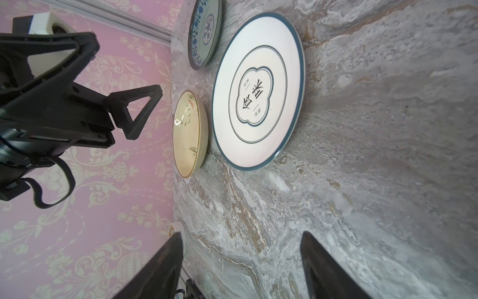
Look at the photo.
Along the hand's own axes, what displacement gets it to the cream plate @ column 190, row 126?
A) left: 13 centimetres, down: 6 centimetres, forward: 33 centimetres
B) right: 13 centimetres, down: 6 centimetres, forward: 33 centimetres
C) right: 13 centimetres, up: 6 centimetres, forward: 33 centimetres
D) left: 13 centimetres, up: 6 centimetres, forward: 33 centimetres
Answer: A)
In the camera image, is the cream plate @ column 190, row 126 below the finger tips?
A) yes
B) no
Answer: B)
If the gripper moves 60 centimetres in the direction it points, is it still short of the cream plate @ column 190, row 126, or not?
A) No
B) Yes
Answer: A)
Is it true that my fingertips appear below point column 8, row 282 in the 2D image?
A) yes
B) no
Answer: B)
